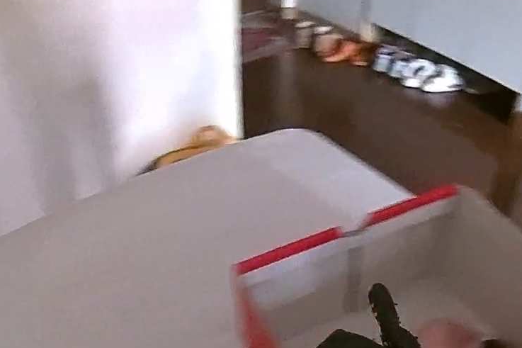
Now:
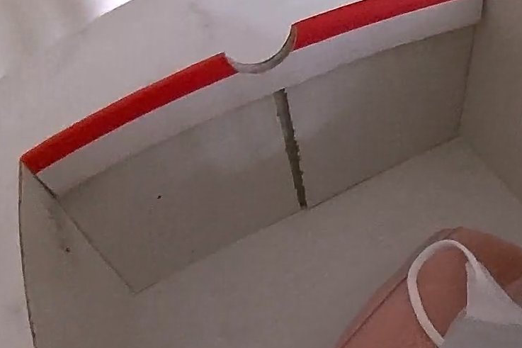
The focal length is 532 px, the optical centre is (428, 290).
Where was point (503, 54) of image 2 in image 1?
[467, 231]
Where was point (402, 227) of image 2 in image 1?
[407, 325]
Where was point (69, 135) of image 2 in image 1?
[260, 253]
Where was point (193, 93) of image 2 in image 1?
[319, 242]
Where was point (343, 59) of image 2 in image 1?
[387, 231]
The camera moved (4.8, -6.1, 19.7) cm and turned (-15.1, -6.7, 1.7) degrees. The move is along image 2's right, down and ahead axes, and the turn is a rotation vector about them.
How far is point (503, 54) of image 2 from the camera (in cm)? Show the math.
Match in image 1: (467, 231)
Lens distortion: too large to triangulate
Depth ≈ 23.1 cm
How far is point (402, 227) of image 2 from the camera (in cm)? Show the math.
Match in image 1: (407, 325)
Lens distortion: small
Corrected for the turn = (407, 325) rotated by (15.1, 6.7, -1.7) degrees = (469, 183)
Shift in x = 469 - 402 = 67 px
Pixels from centre = 469 - 428 = 41 px
Depth = (focal length · move right - pixels from centre · move ahead) / shift = (532 · 4.8 - 41 · 19.7) / 67 = (2553.6 - 807.7) / 67 = 1745.9 / 67 = 26.1 cm
